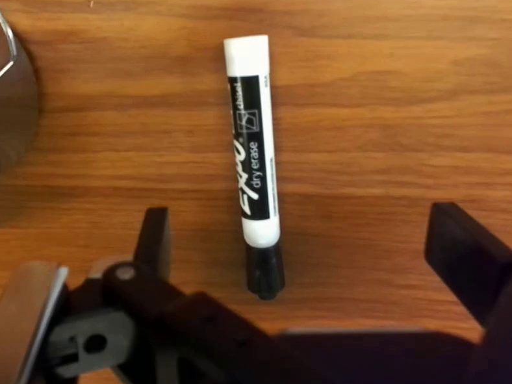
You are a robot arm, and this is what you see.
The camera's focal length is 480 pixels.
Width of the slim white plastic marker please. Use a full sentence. A gripper closing on the slim white plastic marker needs an opening of about 1.8 centimetres.
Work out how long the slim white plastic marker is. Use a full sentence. The estimated length of the slim white plastic marker is 13.0 centimetres.
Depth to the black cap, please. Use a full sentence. Looking through the camera, the black cap is about 24.0 centimetres away.
